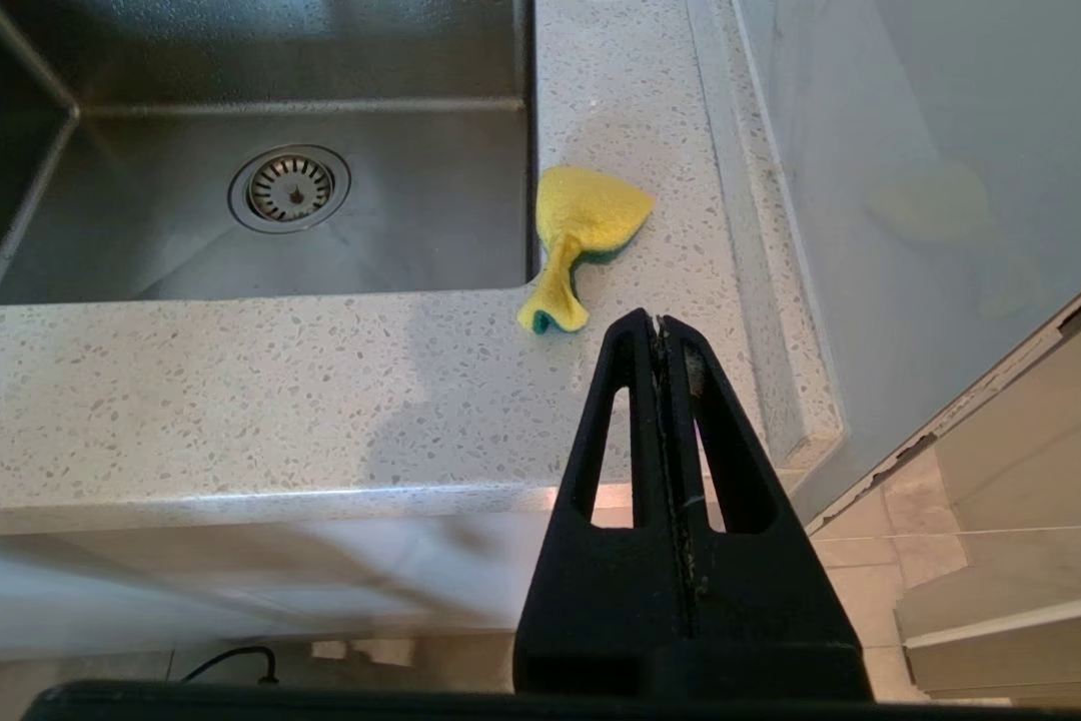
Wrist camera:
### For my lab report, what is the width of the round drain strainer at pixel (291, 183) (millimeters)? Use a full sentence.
Edge to edge, the round drain strainer at pixel (291, 183) spans 112 millimeters.

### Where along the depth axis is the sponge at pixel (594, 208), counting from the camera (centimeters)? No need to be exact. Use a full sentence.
The distance between the lens and the sponge at pixel (594, 208) is 29 centimeters.

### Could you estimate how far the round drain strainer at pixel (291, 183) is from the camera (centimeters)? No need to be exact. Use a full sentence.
From where the picture was taken, the round drain strainer at pixel (291, 183) is about 62 centimeters away.

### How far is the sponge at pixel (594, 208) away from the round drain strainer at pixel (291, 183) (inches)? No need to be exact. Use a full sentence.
In the real scene, the sponge at pixel (594, 208) and the round drain strainer at pixel (291, 183) are separated by 18 inches, point to point.

